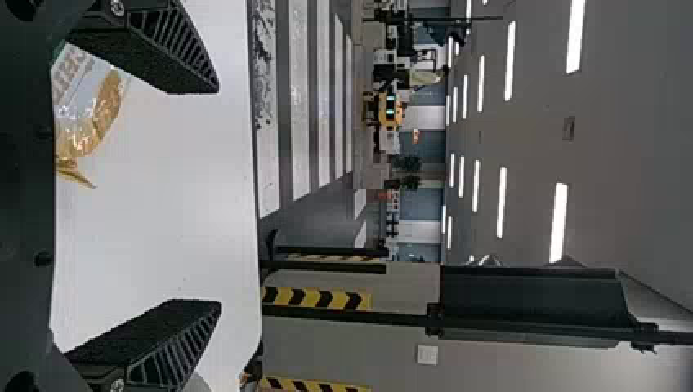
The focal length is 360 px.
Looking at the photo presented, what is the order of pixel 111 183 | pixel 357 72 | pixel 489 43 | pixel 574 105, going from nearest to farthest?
pixel 111 183
pixel 574 105
pixel 357 72
pixel 489 43

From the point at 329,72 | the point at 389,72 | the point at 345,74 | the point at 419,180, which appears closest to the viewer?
the point at 329,72

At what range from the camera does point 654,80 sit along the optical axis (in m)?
2.449

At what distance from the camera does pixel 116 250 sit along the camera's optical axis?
1.086 ft

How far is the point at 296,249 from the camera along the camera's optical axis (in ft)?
8.939

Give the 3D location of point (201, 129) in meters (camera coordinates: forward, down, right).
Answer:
(0.464, -0.085, -0.197)

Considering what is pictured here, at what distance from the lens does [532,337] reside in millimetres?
1471

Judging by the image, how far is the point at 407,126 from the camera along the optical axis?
1022.7 centimetres

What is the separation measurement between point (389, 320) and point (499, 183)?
18.812 feet

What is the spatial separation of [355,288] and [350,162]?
388.9cm

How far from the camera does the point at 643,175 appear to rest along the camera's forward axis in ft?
8.329

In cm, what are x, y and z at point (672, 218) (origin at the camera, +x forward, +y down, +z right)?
(224.4, 15.1, 204.3)

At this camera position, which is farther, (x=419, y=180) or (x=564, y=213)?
(x=419, y=180)

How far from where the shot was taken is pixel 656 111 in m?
2.417

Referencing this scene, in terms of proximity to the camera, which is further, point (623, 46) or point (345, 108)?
point (345, 108)

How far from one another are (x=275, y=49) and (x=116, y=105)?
2587 mm

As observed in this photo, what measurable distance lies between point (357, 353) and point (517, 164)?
4.287 m

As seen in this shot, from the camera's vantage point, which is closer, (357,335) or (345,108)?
(357,335)

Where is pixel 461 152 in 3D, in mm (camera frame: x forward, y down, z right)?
(9016, -1063, 2785)

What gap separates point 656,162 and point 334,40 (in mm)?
3663

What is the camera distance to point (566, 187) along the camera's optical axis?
3732 millimetres

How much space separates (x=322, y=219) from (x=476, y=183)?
5343mm

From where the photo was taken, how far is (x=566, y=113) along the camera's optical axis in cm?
379.8
